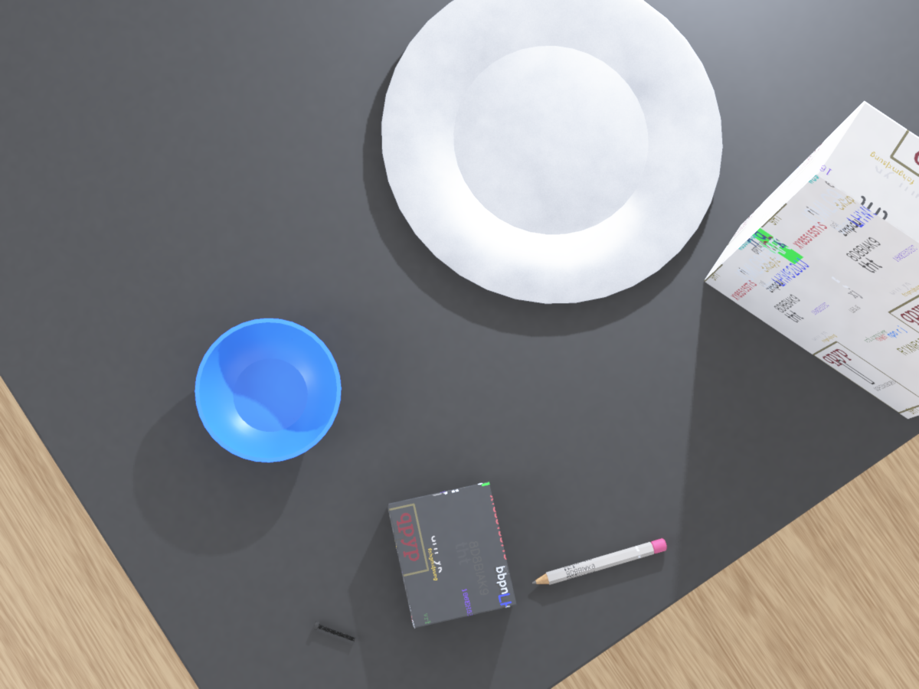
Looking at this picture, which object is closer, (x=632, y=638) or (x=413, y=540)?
(x=413, y=540)

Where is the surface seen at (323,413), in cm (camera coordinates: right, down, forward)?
(-10.0, 5.1, 118.4)

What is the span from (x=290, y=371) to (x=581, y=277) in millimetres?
231

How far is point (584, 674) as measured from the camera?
208.0 cm

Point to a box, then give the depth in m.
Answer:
(451, 554), 1.160 m

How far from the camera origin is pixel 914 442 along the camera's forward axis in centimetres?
215.6

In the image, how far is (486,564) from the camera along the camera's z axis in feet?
3.808

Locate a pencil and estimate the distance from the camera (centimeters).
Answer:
(602, 562), 118.8 centimeters

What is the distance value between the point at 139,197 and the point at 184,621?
1.050 ft

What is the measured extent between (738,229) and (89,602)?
1.149m

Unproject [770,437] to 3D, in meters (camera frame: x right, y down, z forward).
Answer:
(0.236, 0.071, 1.220)

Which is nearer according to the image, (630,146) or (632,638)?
(630,146)

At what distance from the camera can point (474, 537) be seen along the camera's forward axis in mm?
1163

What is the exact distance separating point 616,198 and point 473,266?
0.411 ft

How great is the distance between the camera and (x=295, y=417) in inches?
47.10

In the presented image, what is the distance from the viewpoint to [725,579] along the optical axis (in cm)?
211.1

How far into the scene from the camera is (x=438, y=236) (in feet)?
3.986

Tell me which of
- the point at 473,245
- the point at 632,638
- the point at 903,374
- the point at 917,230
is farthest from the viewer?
the point at 632,638

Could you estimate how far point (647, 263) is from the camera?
1.221 metres
